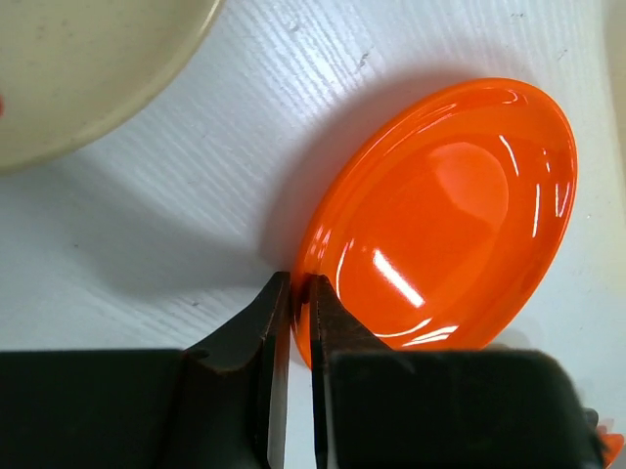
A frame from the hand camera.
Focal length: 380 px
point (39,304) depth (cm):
11.4
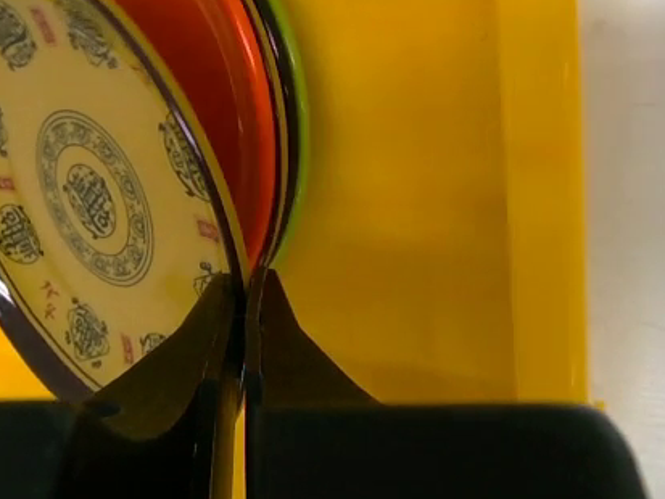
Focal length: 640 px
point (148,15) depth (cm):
16.4
